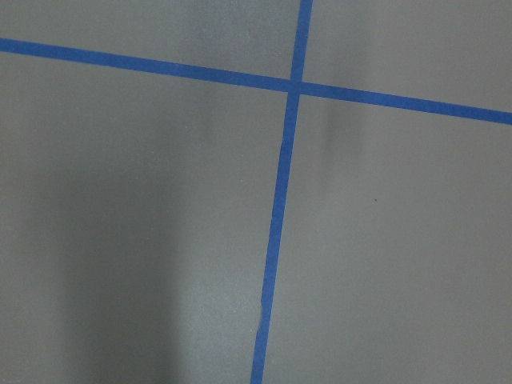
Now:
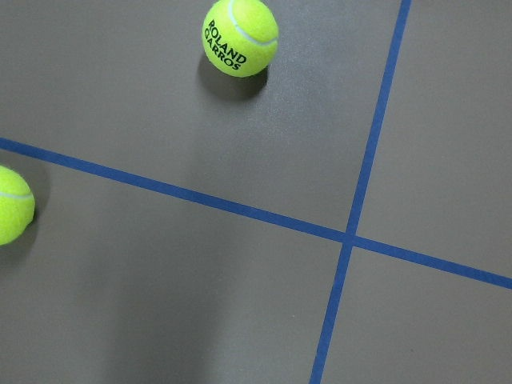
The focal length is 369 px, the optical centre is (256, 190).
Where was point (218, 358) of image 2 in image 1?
[165, 237]
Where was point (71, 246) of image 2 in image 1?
out of view
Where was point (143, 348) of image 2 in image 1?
[79, 239]
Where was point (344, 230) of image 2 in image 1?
[288, 77]
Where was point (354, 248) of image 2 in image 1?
[301, 96]
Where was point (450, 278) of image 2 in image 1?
[415, 117]
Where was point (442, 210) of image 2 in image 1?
[401, 40]
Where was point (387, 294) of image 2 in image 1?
[345, 145]
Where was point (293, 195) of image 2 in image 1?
[223, 43]
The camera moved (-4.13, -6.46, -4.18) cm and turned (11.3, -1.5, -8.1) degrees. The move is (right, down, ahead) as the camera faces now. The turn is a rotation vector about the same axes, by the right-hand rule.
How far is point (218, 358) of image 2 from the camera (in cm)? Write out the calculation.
In image 1: (165, 237)
Lens distortion: small
Without the rotation = (165, 237) rotated by (-11.3, 1.5, 8.1) degrees = (160, 300)
Disparity in x = 160 - 218 = -58 px
Pixels from centre = 160 - 256 = -96 px
Depth = (focal length × move right - pixels from centre × move ahead) / disparity = (369 × (-4.13) - (-96) × (-4.18)) / (-58) = (-1523.97 - 401.28) / (-58) = -1925.25 / (-58) = 33.2 cm
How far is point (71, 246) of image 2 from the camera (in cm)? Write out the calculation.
In image 1: out of view, so can't triangulate
Estimated depth ≈ 33.7 cm
